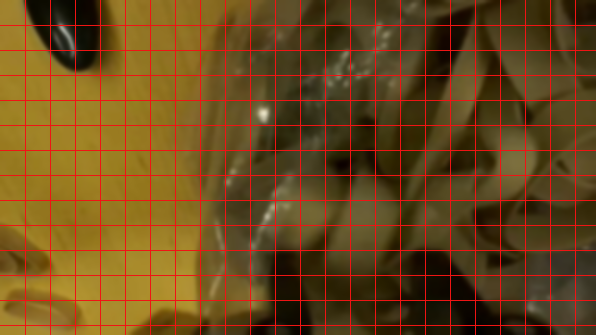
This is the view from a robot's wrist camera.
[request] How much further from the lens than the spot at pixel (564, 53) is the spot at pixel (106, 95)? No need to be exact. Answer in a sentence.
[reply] It's 192 mm farther away.
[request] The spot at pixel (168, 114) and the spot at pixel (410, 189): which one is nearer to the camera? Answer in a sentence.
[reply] The spot at pixel (410, 189) is in front.
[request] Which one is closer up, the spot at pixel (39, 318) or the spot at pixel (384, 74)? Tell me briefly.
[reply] Closer: the spot at pixel (384, 74)
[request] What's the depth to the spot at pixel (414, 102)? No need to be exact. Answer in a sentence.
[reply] It's roughly 190 mm from the lens.
